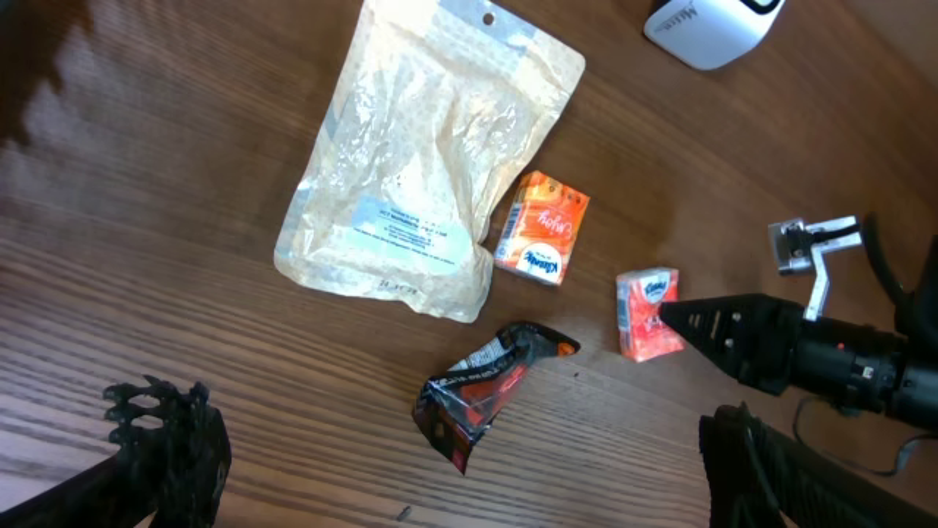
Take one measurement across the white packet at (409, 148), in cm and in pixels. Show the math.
True size ≈ 13.4 cm
Opposite edges: (325, 117), (509, 185)
Apparent size = √((509 − 325)² + (185 − 117)²) = 196 px
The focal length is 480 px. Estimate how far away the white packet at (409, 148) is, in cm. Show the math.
Depth = focal length × true size / apparent size = 480 × 13.4 / 196 = 32.8 cm
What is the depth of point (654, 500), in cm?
44.6
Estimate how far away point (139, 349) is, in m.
0.285
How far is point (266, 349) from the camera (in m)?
0.311
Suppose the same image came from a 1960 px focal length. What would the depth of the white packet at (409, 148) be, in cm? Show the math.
Depth = focal length × true size / apparent size = 1960 × 13.4 / 196 = 134.0 cm
